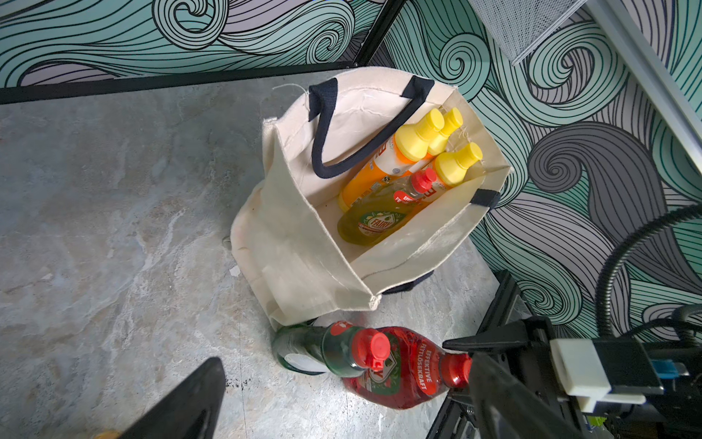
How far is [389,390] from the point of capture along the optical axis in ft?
0.940

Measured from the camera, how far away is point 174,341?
0.303 m

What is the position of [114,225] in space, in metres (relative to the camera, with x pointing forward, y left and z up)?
(0.314, 0.296, -0.001)

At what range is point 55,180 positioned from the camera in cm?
30.1

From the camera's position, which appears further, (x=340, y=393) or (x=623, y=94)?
(x=623, y=94)

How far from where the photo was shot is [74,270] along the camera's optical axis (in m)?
0.281

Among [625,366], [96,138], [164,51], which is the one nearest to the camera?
[625,366]

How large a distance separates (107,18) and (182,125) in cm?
14.2

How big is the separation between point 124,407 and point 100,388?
0.101ft

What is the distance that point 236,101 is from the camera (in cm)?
47.1

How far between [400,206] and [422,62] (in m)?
0.495

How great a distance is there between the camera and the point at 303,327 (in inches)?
11.40

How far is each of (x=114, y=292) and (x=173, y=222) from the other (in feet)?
0.329

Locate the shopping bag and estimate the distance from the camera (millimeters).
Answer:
(289,235), 215 millimeters

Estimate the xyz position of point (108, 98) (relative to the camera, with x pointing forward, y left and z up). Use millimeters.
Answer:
(361, 350, 173)

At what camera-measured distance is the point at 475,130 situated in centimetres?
36.8

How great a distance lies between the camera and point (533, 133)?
1.866ft

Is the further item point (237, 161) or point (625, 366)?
point (237, 161)
